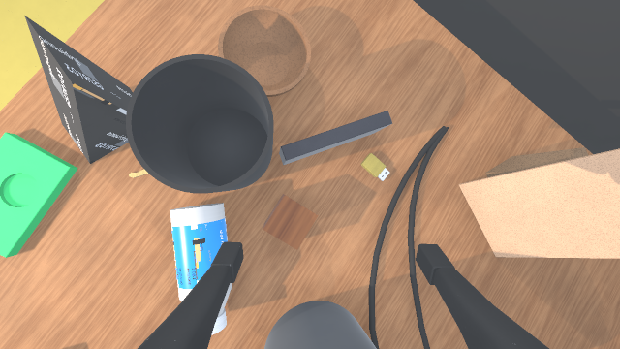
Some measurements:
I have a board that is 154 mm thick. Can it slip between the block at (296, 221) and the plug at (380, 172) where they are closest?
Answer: nope
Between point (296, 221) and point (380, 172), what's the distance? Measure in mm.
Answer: about 119 mm
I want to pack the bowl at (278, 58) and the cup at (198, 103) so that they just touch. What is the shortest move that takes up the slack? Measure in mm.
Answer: about 10 mm
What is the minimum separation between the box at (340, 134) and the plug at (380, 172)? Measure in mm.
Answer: about 21 mm
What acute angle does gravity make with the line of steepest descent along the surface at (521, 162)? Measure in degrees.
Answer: about 0 deg
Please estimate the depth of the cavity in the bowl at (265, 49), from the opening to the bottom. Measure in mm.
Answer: about 29 mm
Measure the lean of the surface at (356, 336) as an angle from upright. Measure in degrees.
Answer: about 2 deg
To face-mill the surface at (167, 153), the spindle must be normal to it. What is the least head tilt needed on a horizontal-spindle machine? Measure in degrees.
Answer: about 0 deg
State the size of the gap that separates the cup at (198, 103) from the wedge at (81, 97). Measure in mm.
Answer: about 33 mm
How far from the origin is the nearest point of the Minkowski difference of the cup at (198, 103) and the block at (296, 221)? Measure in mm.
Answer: about 31 mm
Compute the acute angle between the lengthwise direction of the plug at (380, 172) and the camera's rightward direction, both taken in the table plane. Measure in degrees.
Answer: about 41 deg
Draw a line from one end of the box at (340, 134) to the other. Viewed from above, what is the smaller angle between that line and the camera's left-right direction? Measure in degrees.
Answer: about 20 deg
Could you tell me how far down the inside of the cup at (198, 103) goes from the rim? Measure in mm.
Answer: about 109 mm
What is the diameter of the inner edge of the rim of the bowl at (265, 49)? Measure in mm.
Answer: about 85 mm
